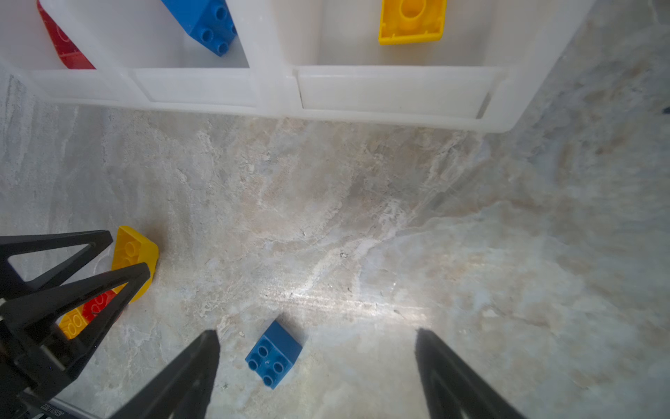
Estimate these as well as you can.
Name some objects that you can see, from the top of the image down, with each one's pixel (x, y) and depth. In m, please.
1. yellow toy brick: [402, 21], 0.125 m
2. blue toy brick: [210, 22], 0.158 m
3. red toy brick: [70, 56], 0.201 m
4. white plastic bin: [197, 60], 0.192 m
5. blue toy brick: [276, 351], 0.181 m

